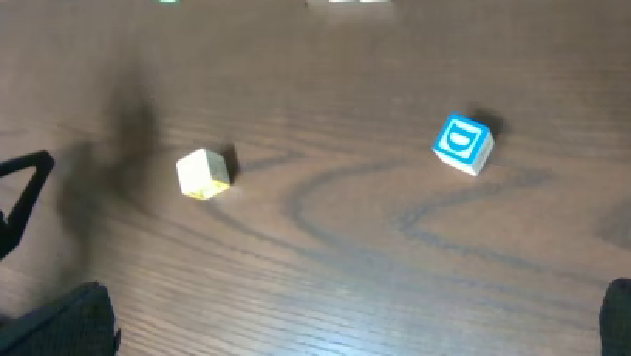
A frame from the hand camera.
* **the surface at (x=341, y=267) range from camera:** 38.4 cm
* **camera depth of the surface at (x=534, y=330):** 31.6 cm
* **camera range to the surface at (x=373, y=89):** 40.7 cm
